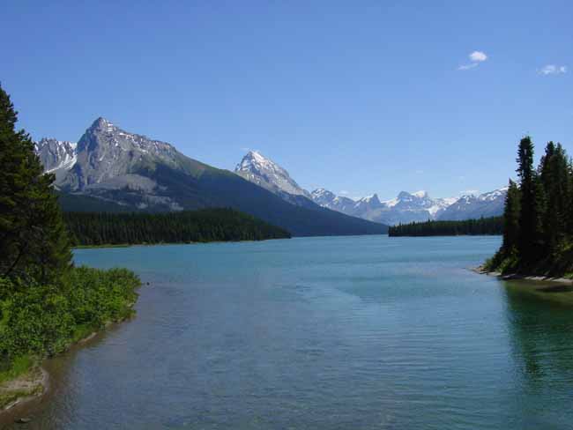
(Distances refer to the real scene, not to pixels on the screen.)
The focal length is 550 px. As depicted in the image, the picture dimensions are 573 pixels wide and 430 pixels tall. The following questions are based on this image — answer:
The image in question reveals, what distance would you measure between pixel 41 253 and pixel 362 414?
35.2 meters

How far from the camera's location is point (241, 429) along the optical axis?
21.5 m

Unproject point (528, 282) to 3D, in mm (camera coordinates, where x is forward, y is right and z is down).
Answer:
(75500, 33435, 9318)

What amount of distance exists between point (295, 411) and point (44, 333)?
60.7 feet

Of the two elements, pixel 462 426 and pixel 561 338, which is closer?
pixel 462 426

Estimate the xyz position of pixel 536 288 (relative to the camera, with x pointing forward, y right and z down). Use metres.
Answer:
(67.69, 30.96, 9.12)

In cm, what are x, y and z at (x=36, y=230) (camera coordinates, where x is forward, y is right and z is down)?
(4666, -2134, 132)

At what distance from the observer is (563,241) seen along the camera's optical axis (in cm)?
7612

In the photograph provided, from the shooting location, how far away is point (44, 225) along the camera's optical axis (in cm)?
4744

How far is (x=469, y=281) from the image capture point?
3100 inches

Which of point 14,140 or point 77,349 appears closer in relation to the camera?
point 77,349

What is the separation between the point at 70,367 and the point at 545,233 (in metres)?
69.0

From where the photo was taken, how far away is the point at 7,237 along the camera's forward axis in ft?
143

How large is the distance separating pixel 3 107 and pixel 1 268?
13720mm

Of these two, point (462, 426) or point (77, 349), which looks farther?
point (77, 349)

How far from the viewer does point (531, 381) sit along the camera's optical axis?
27375 millimetres

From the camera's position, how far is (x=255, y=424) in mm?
22094

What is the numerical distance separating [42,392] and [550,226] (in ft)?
235

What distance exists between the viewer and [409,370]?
29.8 metres

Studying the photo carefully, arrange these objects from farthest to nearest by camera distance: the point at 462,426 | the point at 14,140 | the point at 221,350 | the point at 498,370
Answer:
the point at 14,140 → the point at 221,350 → the point at 498,370 → the point at 462,426

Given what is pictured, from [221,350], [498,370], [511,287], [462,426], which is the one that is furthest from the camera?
[511,287]

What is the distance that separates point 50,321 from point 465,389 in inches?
1001

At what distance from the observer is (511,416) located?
22422 mm
